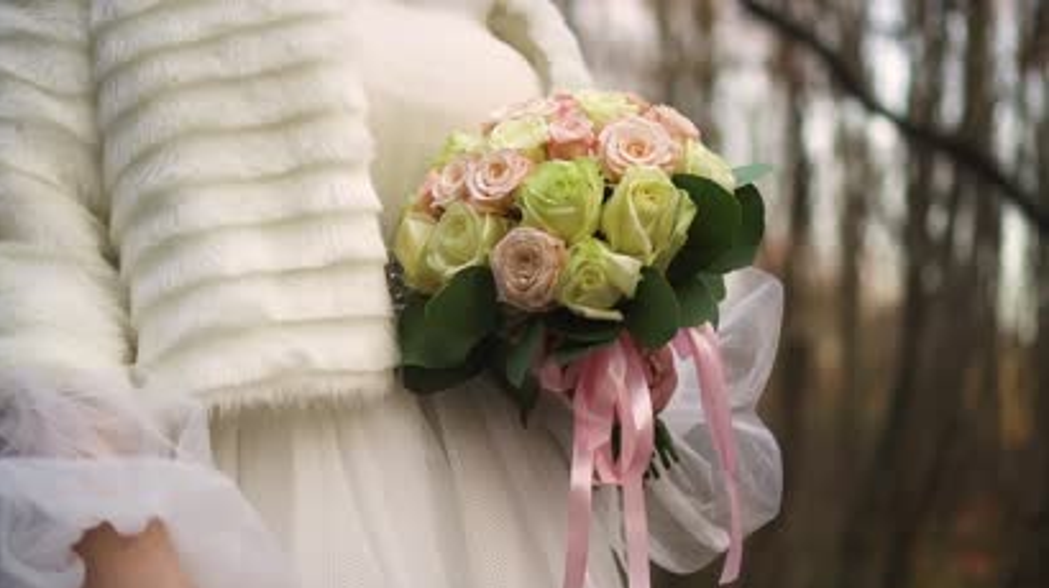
What's the depth to the bridal bouquet seen at [582, 282]?
Maybe 4.0 feet.
How far from the camera would you say the pink ribbon seen at [599, 466] is?
4.2 feet.
How far away from the viewer does the green leaf seen at [704, 226] sit?
4.2 feet, roughly.
What's the camera depth reading for the pink rose seen at [635, 147]?
4.2 feet.
